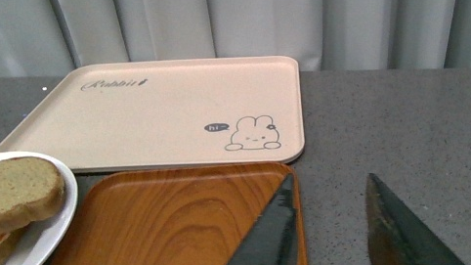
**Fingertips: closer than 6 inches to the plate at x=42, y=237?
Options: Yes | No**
No

